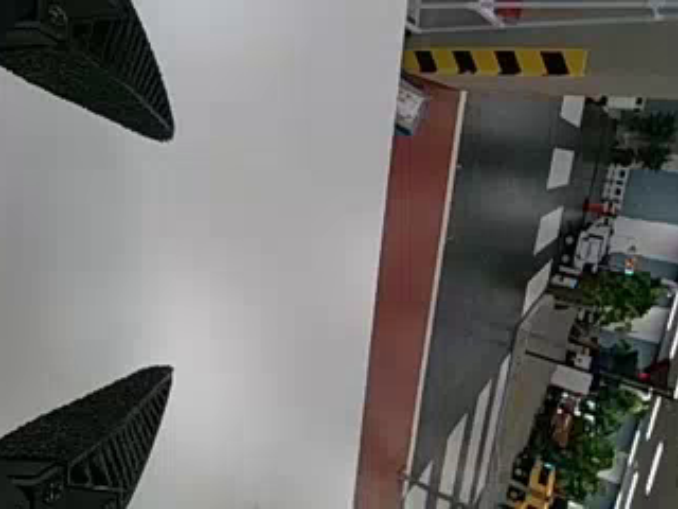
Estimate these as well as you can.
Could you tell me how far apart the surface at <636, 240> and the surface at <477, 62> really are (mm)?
11163
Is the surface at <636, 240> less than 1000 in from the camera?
yes
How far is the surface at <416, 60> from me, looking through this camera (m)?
2.138
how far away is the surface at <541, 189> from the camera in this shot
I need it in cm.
584.8
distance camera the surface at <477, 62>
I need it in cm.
198.7
